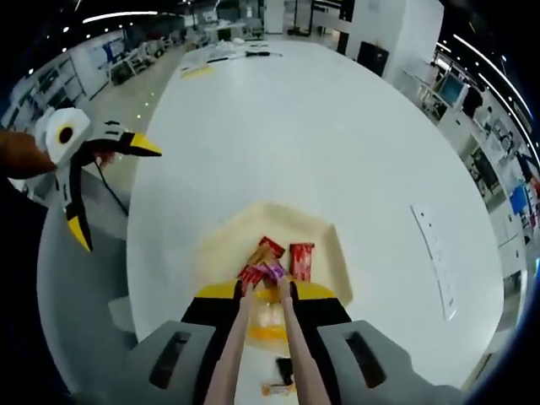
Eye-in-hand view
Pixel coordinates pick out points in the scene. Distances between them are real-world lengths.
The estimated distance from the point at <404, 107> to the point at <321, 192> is 72.3 centimeters.
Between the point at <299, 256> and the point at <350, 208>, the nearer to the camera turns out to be the point at <299, 256>.
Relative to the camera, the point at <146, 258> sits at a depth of 24.3 centimeters.
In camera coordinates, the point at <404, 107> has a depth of 55.4 centimeters.
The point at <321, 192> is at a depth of 31.2 centimeters.
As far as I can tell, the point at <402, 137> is 42.2 centimeters from the camera.
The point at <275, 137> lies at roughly 38.0 centimeters from the camera.
